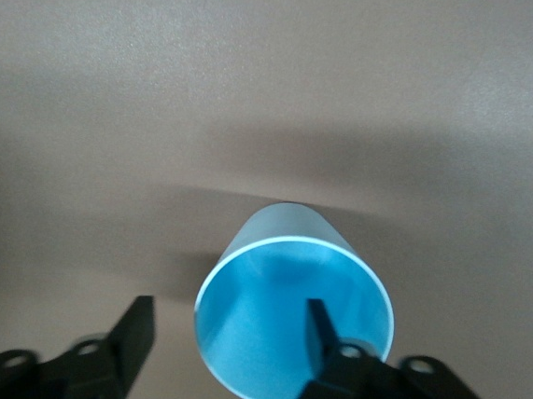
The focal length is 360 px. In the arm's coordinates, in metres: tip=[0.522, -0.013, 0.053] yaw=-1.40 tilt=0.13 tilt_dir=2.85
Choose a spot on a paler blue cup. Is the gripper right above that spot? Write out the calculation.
Paler blue cup: pixel (287, 259)
Where the gripper would land: (230, 321)
Gap right in the picture ≈ 0.028 m
Gap up in the picture ≈ 0.006 m
Picture right, in the arm's axes = (cos(yaw), sin(yaw)) = (cos(-1.40), sin(-1.40)) = (0.170, -0.985)
Picture up, in the arm's axes = (-sin(yaw), cos(yaw)) = (0.985, 0.170)
Move = gap right × picture right + gap up × picture up = 0.028 × (0.170, -0.985) + 0.006 × (0.985, 0.170) = (0.011, -0.027) m
Goal = tip + move = (0.522, -0.013) + (0.011, -0.027) = (0.533, -0.040) m
Length of the move = √(0.011² + (-0.027)²) = 0.029 m
Lined up (within 0.02 m)? 0.029 ≥ 0.02, so no
